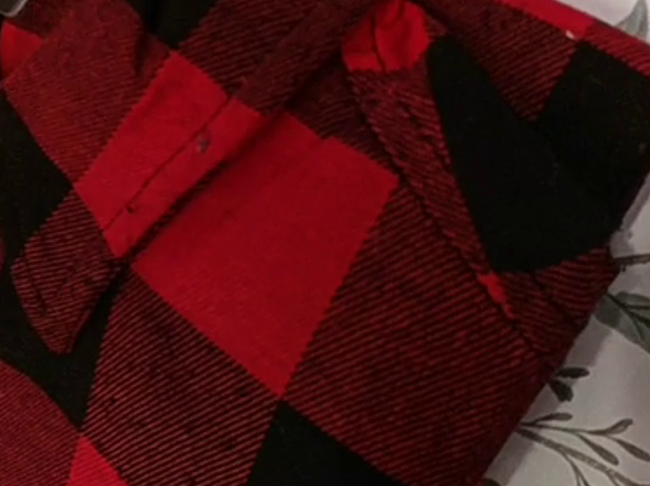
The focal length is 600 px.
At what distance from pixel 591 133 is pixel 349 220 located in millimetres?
38

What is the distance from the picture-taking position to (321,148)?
0.088 meters

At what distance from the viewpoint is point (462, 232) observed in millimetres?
76

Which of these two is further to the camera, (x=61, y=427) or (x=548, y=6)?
(x=61, y=427)

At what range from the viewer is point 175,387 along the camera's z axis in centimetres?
9.7

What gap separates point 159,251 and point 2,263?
4.9 cm

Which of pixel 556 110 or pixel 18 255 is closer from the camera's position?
pixel 556 110

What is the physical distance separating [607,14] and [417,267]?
2.24 inches

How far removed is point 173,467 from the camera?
0.320 ft

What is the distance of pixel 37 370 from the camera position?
0.114 metres

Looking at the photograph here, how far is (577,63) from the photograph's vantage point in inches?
3.18

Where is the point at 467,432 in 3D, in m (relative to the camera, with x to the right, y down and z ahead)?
(0.019, 0.026, 0.077)

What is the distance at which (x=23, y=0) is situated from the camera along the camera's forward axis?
0.114m

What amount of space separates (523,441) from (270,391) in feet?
0.148

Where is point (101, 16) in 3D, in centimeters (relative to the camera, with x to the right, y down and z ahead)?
(-4.0, -4.0, 9.6)

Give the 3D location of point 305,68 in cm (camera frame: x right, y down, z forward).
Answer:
(-0.3, -2.7, 9.0)

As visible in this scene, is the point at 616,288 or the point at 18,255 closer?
the point at 616,288

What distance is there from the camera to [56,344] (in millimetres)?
110

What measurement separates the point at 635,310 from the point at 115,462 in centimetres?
9.8

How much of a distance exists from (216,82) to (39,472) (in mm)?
92

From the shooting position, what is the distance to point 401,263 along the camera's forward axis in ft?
0.260
